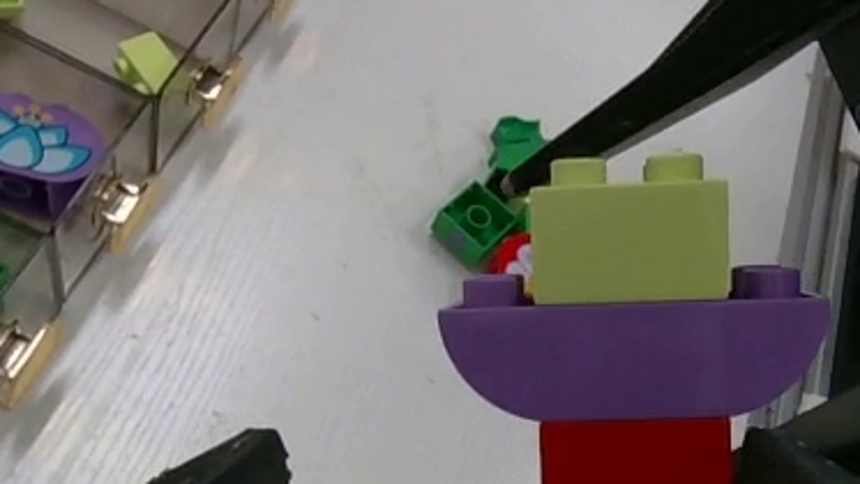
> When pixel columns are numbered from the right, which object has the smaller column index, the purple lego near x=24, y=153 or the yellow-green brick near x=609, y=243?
The yellow-green brick.
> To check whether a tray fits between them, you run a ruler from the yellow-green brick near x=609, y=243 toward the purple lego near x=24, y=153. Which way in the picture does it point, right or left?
Left.
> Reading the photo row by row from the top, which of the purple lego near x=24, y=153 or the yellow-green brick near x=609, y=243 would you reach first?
The purple lego.
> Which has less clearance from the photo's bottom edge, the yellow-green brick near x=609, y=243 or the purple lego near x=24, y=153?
The yellow-green brick.
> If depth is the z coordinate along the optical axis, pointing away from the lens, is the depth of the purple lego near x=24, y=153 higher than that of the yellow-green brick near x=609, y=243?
Yes.
